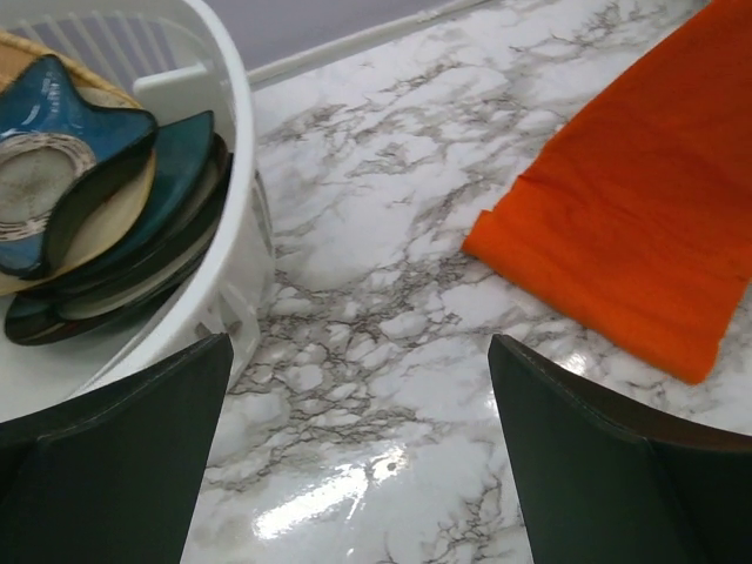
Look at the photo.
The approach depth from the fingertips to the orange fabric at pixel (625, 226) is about 21.6 centimeters.
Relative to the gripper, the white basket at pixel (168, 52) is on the left.
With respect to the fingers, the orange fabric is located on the right.
